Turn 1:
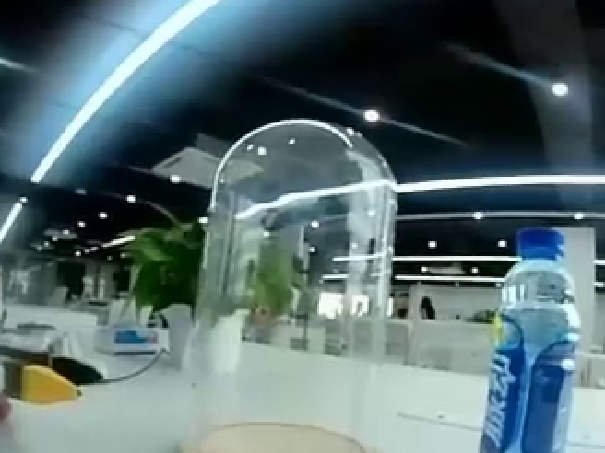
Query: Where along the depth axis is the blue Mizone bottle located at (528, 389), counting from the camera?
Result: 0.7ft
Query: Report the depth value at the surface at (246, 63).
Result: 9.9ft
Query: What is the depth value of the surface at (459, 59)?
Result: 8.6ft
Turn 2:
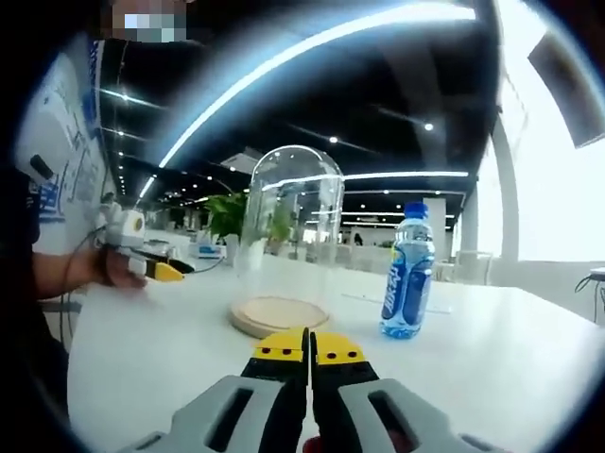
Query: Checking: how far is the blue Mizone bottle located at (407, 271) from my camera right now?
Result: 0.8ft
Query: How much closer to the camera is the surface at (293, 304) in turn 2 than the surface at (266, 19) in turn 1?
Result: 7.2ft
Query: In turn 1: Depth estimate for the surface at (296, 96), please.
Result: 11.0ft
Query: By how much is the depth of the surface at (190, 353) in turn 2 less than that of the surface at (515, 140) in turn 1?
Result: 10.3ft
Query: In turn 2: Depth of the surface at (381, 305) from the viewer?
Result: 1.4ft
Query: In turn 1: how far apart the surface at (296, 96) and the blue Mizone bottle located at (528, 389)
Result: 11.1ft
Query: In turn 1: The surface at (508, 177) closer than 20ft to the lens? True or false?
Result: True
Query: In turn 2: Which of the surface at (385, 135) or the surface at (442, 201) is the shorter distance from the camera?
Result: The surface at (385, 135)
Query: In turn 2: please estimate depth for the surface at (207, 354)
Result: 0.5ft
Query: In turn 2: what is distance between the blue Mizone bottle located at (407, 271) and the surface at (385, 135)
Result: 10.8ft
